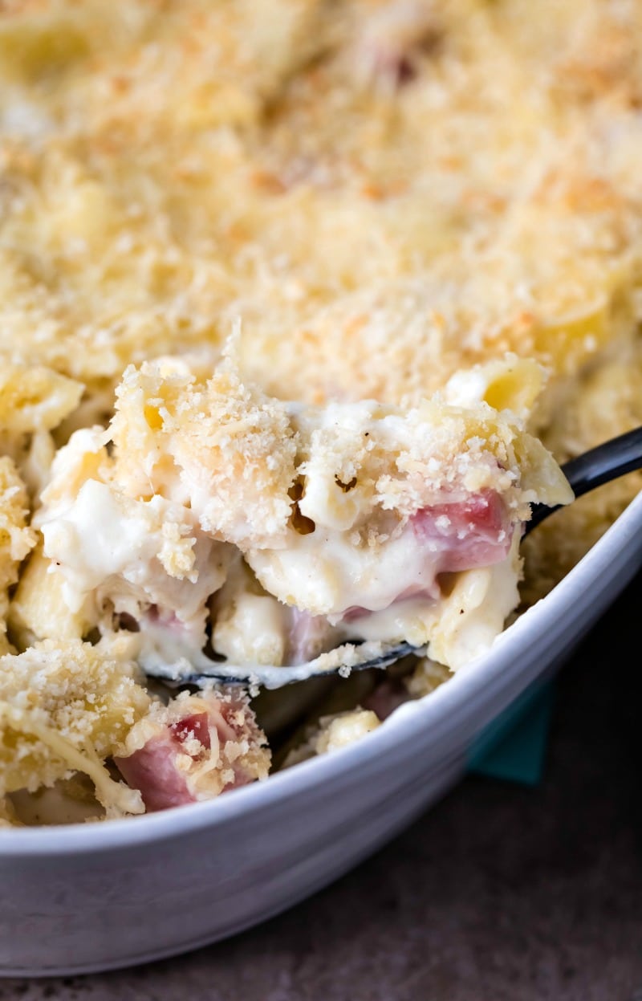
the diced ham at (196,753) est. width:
15 mm
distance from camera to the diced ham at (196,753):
222 mm
